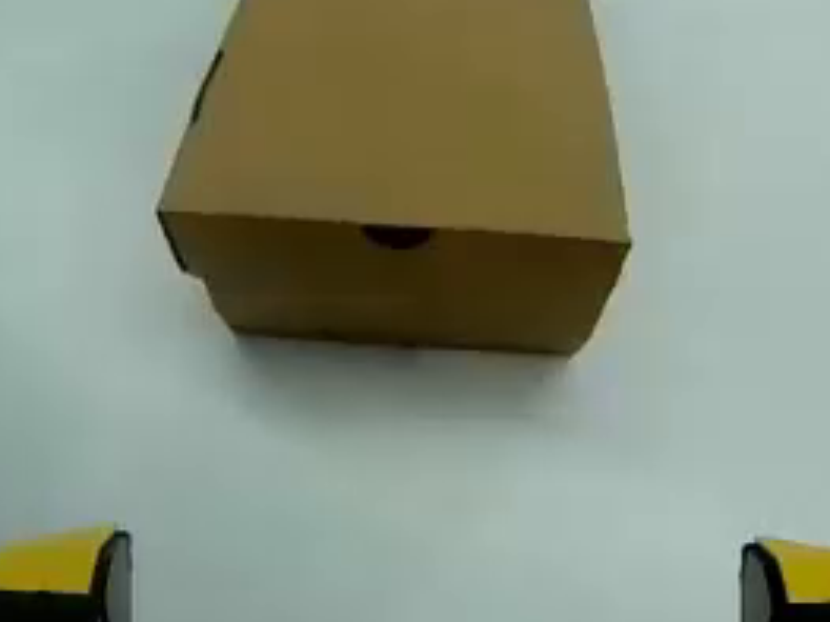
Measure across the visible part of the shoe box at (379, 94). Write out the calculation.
Real span ~ 15.3 cm
Endpoints: (204, 84), (610, 109)
Apparent span = sqrt((610 - 204)**2 + (109 - 84)**2) = 407 px
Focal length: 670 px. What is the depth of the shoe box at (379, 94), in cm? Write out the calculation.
Depth = focal length * real span / apparent span = 670 * 15.3 / 407 = 25.2 cm
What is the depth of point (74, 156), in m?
0.343
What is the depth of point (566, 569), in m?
0.232
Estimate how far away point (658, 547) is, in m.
0.236
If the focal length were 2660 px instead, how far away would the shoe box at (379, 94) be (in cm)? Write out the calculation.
Depth = focal length * real span / apparent span = 2660 * 15.3 / 407 = 100.0 cm
